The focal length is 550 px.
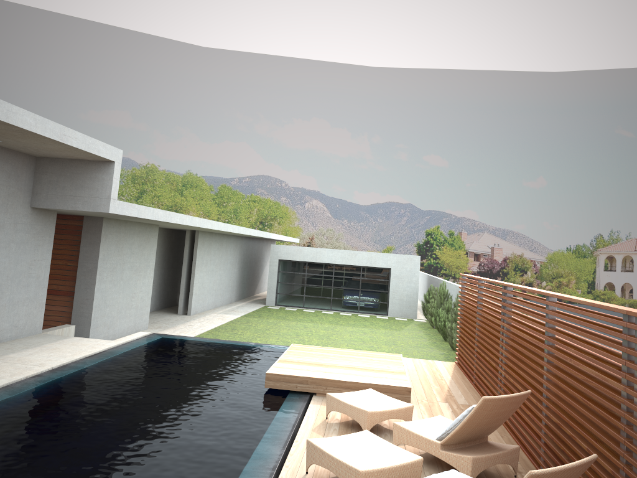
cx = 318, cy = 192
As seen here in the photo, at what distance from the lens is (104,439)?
5366 millimetres

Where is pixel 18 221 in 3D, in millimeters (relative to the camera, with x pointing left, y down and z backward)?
(5240, 496, -9597)

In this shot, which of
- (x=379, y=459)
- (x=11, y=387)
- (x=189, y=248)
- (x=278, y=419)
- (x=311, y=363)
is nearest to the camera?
(x=379, y=459)

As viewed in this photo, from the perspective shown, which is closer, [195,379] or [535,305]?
[535,305]

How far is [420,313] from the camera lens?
2681 cm

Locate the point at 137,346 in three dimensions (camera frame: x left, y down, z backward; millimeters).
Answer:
(3280, 2787, -9944)

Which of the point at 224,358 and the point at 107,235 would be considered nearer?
the point at 224,358

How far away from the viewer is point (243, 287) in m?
27.0

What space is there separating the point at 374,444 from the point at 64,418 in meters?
3.33

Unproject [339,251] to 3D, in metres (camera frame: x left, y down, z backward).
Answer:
(-0.97, 2.64, -24.94)

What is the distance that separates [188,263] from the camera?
19722 millimetres

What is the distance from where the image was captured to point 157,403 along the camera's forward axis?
6638mm

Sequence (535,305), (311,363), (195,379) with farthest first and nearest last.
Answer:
(311,363), (195,379), (535,305)

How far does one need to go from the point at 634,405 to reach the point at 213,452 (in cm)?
365

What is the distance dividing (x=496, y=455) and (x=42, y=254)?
8.77 metres

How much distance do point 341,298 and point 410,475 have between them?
20366mm

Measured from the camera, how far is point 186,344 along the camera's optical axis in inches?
416

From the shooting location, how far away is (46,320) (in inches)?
501

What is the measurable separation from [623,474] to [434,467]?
1.95 meters

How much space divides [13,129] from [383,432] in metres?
6.09

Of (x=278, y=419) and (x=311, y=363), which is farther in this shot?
(x=311, y=363)

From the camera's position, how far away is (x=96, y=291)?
12.5 meters

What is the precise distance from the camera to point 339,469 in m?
4.52
